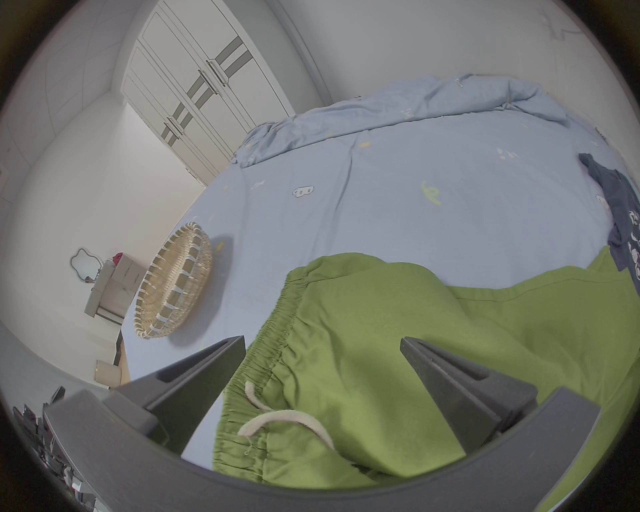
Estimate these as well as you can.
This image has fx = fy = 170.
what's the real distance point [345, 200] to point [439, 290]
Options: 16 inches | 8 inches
8 inches
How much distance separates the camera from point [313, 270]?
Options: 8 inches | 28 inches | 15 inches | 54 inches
8 inches
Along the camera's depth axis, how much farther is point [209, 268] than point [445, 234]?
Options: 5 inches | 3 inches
5 inches
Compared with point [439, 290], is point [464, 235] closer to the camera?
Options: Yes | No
No
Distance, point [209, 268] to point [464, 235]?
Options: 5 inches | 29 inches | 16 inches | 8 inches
16 inches
